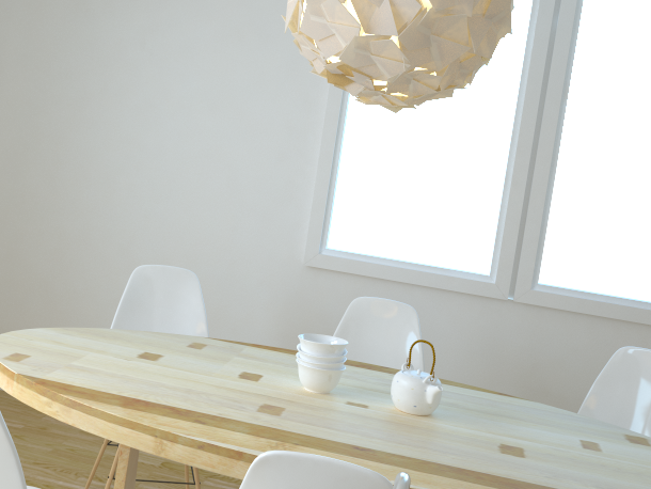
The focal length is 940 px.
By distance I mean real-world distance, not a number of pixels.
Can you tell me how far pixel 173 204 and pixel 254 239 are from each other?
44cm

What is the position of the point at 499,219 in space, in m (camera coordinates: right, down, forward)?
(0.77, -0.11, 4.28)

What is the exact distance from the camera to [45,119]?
4.60m

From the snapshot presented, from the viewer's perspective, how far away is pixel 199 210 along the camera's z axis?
4.52 meters

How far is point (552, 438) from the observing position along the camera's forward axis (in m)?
2.79

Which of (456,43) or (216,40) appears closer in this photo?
(456,43)

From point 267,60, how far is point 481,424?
224 cm

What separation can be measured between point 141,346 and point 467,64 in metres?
1.38

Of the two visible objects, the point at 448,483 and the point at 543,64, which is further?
the point at 543,64

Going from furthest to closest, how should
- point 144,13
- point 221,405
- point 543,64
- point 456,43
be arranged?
point 144,13 → point 543,64 → point 221,405 → point 456,43

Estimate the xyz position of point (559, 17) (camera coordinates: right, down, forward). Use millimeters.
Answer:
(1016, -989, 4163)

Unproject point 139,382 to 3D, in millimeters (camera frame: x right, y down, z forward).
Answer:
(-522, 387, 2640)

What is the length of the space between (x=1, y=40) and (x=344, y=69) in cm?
276

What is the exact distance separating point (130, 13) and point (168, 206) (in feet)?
3.16

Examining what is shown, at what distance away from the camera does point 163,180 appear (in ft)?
14.9

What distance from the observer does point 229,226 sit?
450cm

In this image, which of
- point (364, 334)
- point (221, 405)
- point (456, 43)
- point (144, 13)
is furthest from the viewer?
point (144, 13)

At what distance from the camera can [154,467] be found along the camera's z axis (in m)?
4.06

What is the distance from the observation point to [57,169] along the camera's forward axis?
4.61 m

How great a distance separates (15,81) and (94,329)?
6.40ft

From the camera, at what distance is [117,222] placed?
4.58 m

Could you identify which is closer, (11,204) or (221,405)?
(221,405)

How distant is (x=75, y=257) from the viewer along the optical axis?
4628mm
